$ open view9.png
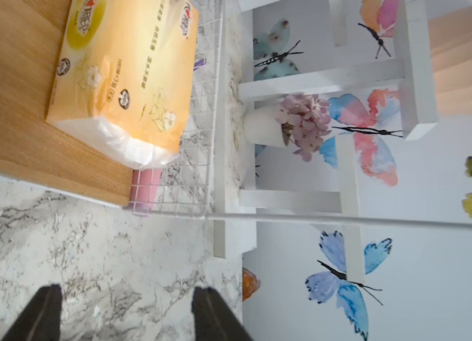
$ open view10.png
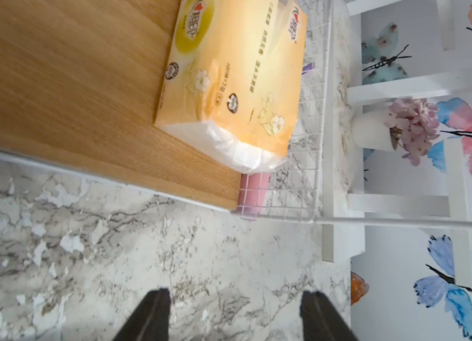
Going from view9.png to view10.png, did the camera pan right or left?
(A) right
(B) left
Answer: B
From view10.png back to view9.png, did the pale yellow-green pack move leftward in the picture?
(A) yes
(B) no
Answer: A
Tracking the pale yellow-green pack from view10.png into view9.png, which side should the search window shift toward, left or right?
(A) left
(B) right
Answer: A
